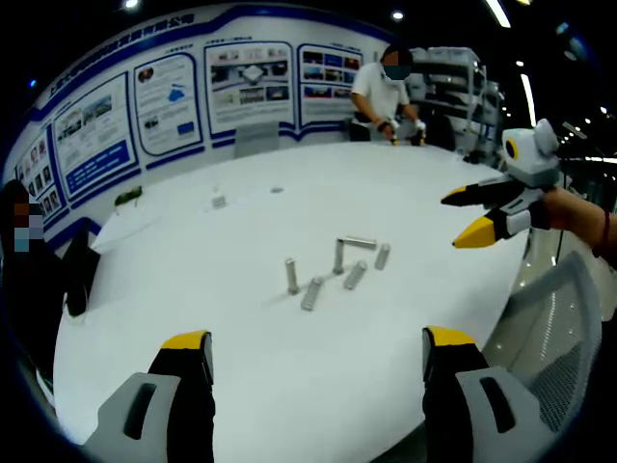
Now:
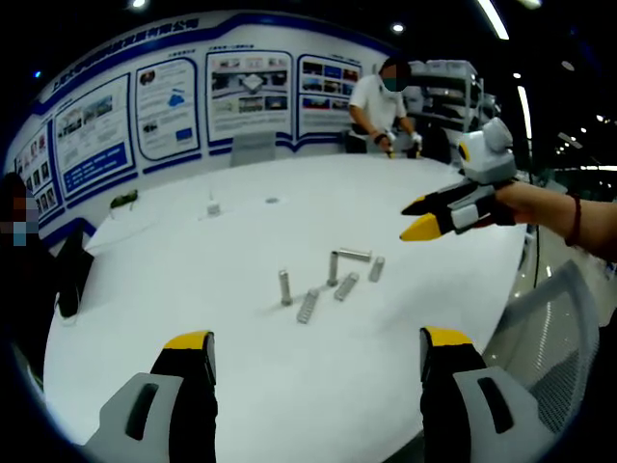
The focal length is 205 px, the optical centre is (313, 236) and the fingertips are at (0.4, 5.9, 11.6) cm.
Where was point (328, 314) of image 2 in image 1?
[334, 303]
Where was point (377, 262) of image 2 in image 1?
[382, 250]
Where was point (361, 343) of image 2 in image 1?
[366, 333]
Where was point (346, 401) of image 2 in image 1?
[351, 391]
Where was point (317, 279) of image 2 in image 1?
[322, 266]
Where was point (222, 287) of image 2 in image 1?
[227, 280]
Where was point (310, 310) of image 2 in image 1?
[314, 297]
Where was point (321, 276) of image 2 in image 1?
[326, 264]
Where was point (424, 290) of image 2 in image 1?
[430, 279]
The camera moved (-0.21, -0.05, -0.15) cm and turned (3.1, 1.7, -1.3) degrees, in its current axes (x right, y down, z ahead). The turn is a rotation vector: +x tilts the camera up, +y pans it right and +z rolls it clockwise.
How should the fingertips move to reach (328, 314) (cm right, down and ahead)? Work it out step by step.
Same point in image 1: (334, 303)
Lens distortion: small
Corrected for the turn = (334, 303) rotated by (-3.1, -1.7, 1.3) degrees = (327, 316)
Shift in y = 316 - 314 = 2 px, too small to triangulate
Depth ≈ 25.9 cm
Right of the camera ≈ 2.0 cm
Down from the camera ≈ 10.5 cm
Offset = (right, down, depth) - fingertips = (2.0, 10.5, 25.9) - (0.4, 5.9, 11.6) = (1.6, 4.6, 14.3) cm
Would the fingertips close on that exact spot? no
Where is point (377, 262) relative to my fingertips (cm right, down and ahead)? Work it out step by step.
Same point in image 1: (382, 250)
Lens distortion: small
Corrected for the turn = (382, 250) rotated by (-3.1, -1.7, 1.3) degrees = (375, 263)
Shift in x = 375 - 377 = -2 px, too small to triangulate
Depth ≈ 33.8 cm
Right of the camera ≈ 11.0 cm
Down from the camera ≈ 4.5 cm
Offset = (right, down, depth) - fingertips = (11.0, 4.5, 33.8) - (0.4, 5.9, 11.6) = (10.6, -1.4, 22.2) cm
Would the fingertips close on that exact spot? no
